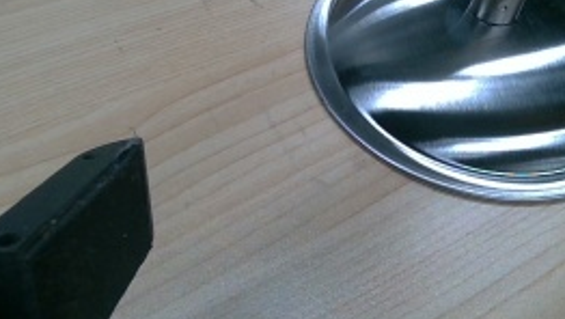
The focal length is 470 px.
[request] Work out how far the point at (391,98) is from the camera's viewpoint. (in centimetres) Roughly is fine.
[reply] It's roughly 18 cm from the lens.
[request] Work out how far the point at (180,11) is from the camera's viewpoint. (in centimetres) Roughly is fine.
[reply] It's roughly 21 cm from the lens.
[request] Work out how far the point at (214,248) is from the camera's viewpoint. (in centimetres) Roughly is fine.
[reply] It's roughly 16 cm from the lens.
